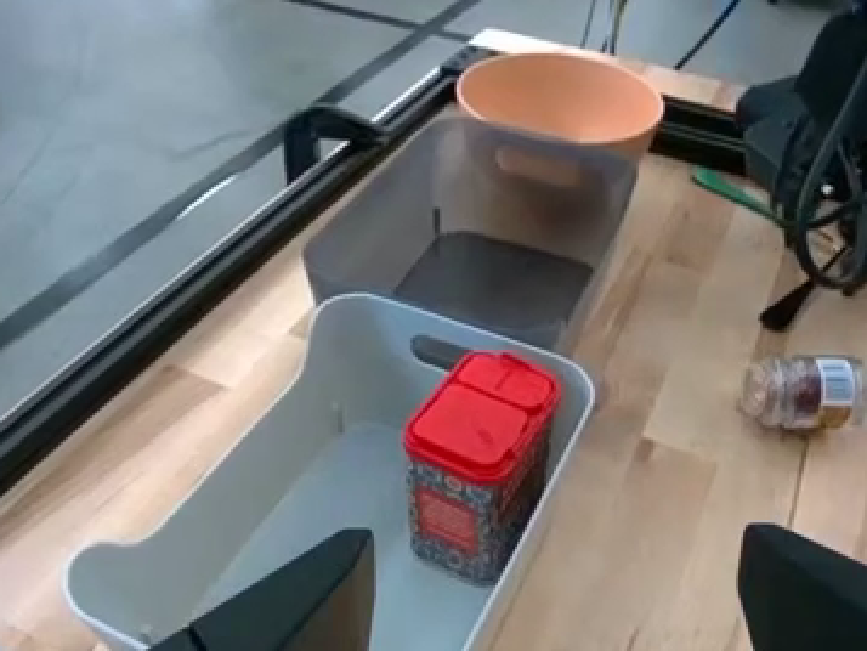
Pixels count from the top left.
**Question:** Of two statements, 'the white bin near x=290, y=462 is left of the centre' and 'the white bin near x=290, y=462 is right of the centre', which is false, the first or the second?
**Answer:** The second.

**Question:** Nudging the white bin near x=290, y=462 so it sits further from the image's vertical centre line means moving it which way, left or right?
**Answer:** Left.

